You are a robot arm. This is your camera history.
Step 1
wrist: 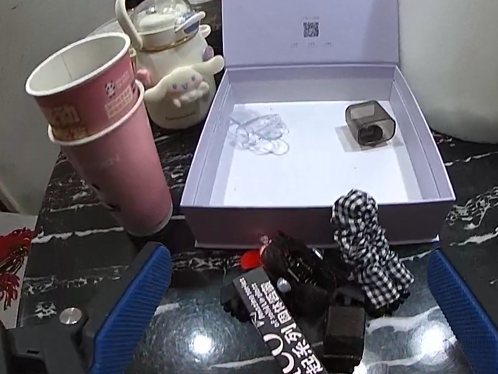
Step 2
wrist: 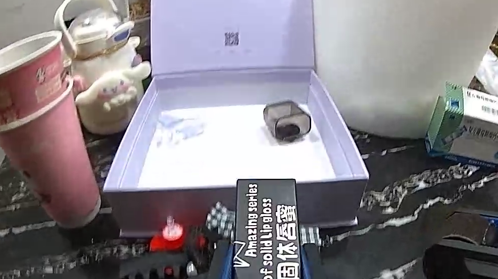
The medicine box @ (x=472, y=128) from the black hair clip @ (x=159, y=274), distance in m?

about 0.377 m

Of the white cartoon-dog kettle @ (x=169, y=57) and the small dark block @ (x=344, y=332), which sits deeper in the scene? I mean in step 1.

the white cartoon-dog kettle

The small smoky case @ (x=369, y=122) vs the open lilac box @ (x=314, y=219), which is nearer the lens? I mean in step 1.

the open lilac box

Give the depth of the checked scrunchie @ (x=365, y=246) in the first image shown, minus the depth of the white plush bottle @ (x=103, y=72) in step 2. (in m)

-0.096 m

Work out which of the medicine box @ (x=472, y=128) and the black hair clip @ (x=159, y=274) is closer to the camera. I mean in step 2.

the black hair clip

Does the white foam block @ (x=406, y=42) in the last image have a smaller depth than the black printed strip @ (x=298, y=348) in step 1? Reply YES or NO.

NO

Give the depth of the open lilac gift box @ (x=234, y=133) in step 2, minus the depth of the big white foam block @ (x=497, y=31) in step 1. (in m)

0.101 m

